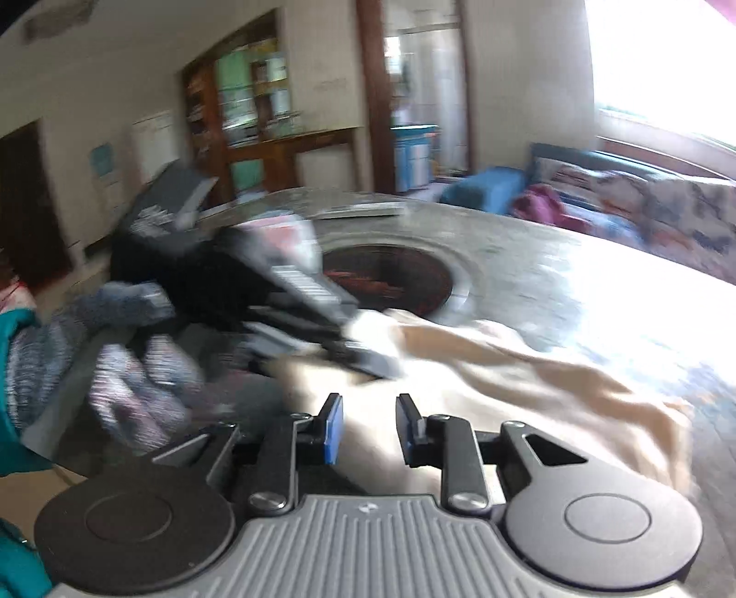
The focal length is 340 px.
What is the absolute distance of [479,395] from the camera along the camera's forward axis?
0.697ft

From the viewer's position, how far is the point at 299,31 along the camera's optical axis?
2.045 metres

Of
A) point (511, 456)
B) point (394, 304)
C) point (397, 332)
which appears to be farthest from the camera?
point (394, 304)

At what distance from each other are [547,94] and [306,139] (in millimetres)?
1575

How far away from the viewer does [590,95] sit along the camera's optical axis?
1267 mm

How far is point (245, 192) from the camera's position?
3.863 m

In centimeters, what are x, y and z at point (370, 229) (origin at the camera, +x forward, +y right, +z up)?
(56.8, 0.5, 15.2)

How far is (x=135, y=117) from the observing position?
3.121 m

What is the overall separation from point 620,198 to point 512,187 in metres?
0.584

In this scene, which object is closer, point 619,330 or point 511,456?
point 511,456

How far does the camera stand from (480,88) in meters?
1.633

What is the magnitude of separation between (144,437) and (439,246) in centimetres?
44.6

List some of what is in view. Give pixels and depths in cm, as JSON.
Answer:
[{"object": "hotplate", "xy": [391, 276], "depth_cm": 42.5}, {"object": "knitted glove", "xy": [138, 382], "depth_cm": 13.5}]

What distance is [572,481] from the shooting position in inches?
2.15

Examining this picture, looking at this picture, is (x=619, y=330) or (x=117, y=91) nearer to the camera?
(x=619, y=330)

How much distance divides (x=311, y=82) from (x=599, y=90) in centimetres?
215.2

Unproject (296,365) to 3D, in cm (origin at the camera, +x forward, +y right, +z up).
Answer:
(19.6, -4.2, -2.8)

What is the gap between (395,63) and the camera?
10.090ft
